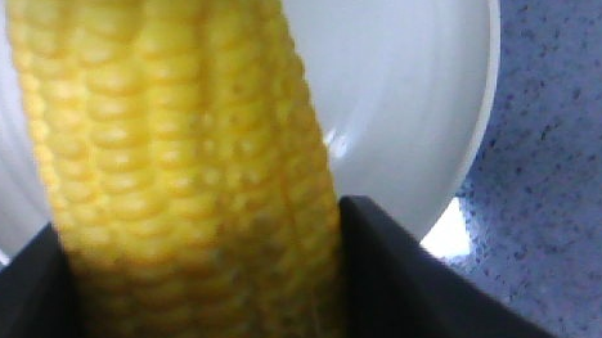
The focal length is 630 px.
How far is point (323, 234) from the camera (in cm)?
10.1
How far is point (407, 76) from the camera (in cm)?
21.6
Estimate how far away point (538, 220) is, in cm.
21.6
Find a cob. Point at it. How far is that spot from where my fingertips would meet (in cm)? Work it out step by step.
Where the fingertips would meet: pixel (216, 240), depth ~ 12.0 cm
Cob: pixel (175, 133), depth ~ 8.7 cm
Ahead = object depth - fingertip depth = 8.7 - 12.0 = -3.3 cm
Right of the fingertips ~ -0.6 cm
Down from the fingertips ~ -2.3 cm
Total distance = sqrt(ahead**2 + right**2 + down**2) = sqrt((-3.3)**2 + (-0.6)**2 + (-2.3)**2) = 4.1 cm
